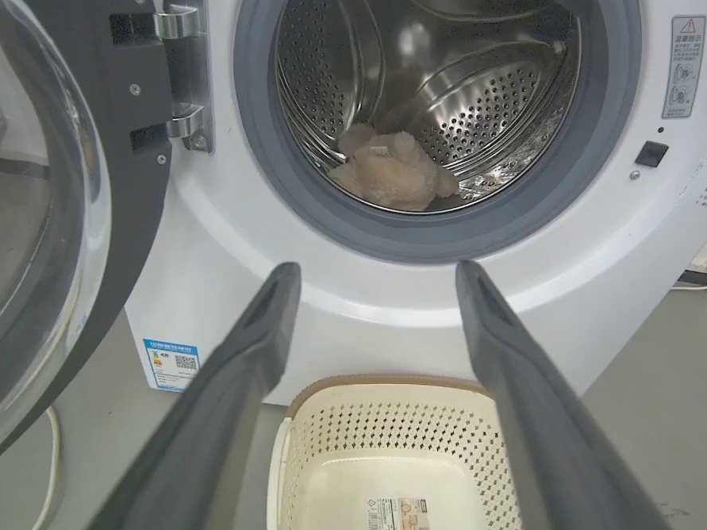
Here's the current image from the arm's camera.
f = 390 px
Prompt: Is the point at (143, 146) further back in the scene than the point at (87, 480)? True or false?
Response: False.

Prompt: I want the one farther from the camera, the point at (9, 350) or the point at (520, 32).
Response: The point at (520, 32).

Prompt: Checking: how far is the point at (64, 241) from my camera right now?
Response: 24.1 centimeters.

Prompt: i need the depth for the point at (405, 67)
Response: 63.8 centimeters.

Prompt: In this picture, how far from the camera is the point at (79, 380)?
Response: 60.9 centimeters.

